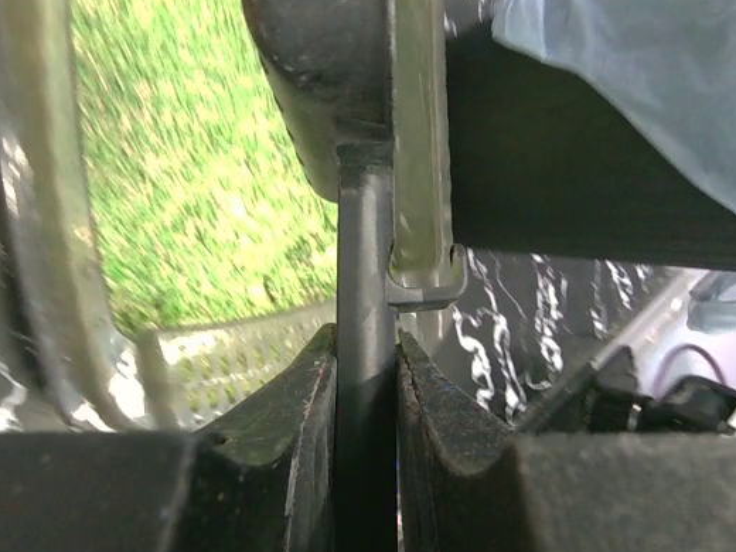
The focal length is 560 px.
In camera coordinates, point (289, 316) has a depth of 31.8 centimeters.
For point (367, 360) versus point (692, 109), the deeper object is point (692, 109).
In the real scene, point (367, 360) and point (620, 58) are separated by 22.5 centimeters, point to point.
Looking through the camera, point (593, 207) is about 32.7 centimeters away.
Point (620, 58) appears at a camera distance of 26.2 centimeters.
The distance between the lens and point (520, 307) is 55.5 centimeters.
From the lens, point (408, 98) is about 11.4 centimeters away.
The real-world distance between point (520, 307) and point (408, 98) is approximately 47.0 centimeters.
